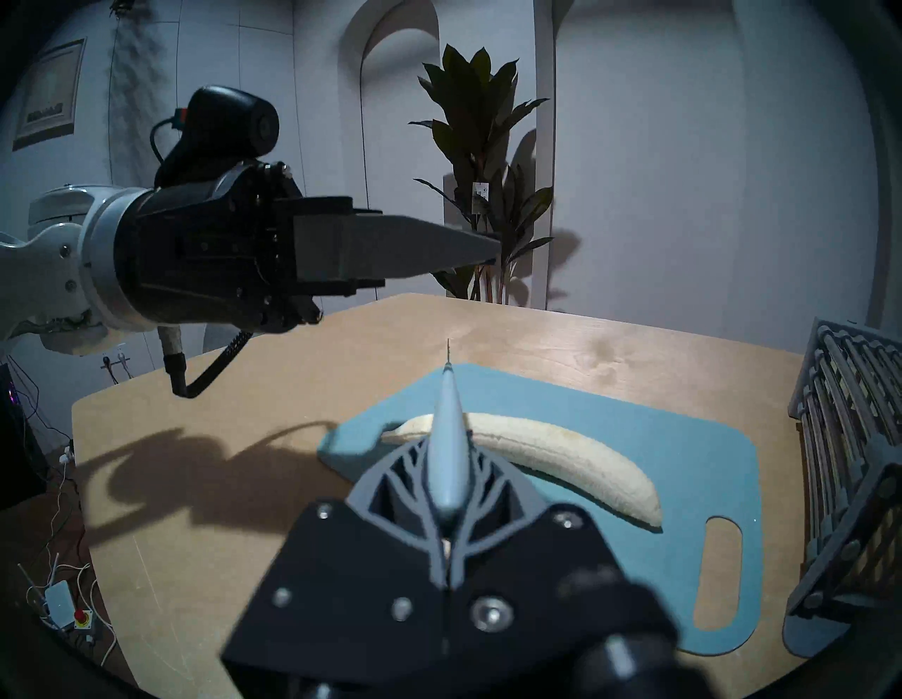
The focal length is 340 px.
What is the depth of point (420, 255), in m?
0.136
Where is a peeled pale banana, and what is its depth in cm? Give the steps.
Pixel: (561, 454)
Edges: (471, 413), (659, 500)
Apparent size = sqrt((659 - 471)^2 + (500 - 413)^2) = 207 px
True size ≈ 12.0 cm
Distance = focal length * true size / apparent size = 340 * 12.0 / 207 = 19.7 cm
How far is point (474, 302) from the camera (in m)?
0.628
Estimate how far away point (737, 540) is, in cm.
15.0
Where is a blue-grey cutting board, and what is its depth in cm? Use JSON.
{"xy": [634, 415], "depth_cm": 26.5}
